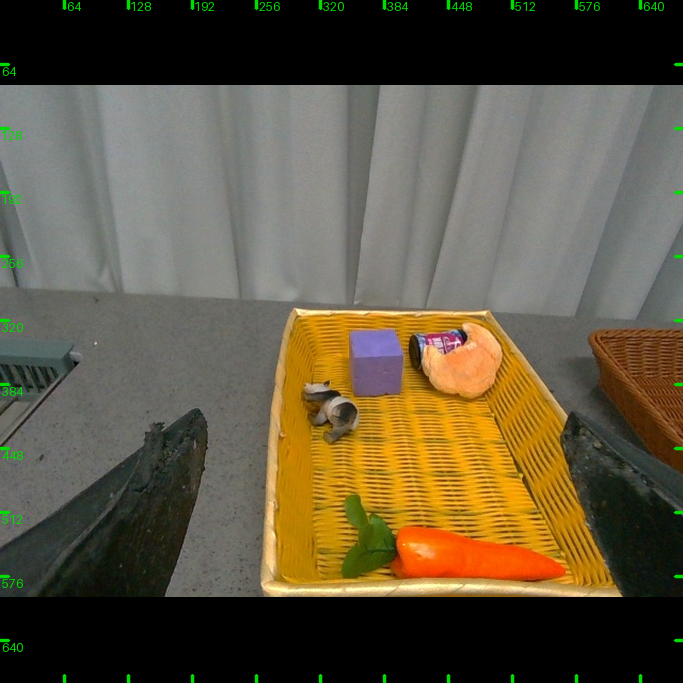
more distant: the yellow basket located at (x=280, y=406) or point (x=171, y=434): yellow basket located at (x=280, y=406)
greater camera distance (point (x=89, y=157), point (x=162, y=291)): point (x=162, y=291)
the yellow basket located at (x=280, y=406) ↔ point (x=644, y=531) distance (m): 0.357
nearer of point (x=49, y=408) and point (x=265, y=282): point (x=49, y=408)
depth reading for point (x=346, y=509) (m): 0.378
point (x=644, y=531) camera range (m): 0.075
